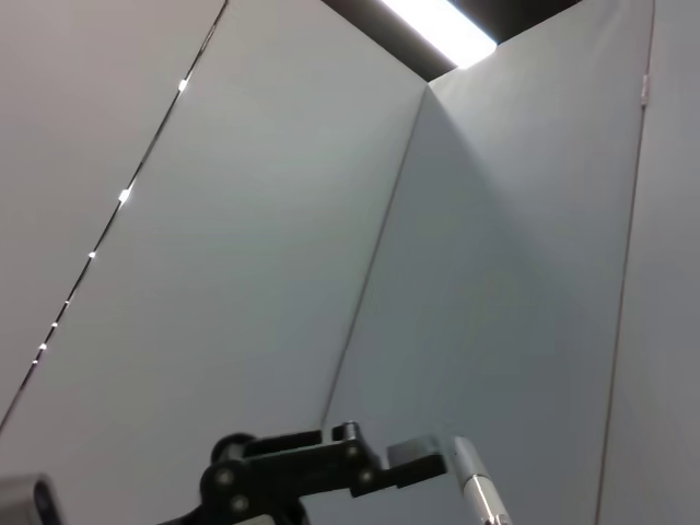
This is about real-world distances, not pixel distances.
how far away is the spot at pixel 399,189 from the spot at pixel 641,125
A rough figure will do.
41 cm
Camera-wise, the spot at pixel 641,125 or the spot at pixel 399,189, which is closer?
the spot at pixel 641,125
farther from camera: the spot at pixel 97,248 than the spot at pixel 567,505?
yes
As seen in the photo, which lies farther from the camera: the spot at pixel 21,54 or the spot at pixel 381,135?
the spot at pixel 381,135
Quick one: depth of the spot at pixel 63,112? A rough figure will do.
75 cm
Quick check: how far is the spot at pixel 381,135 from the spot at pixel 21,54? A rough figure will do.
51 cm
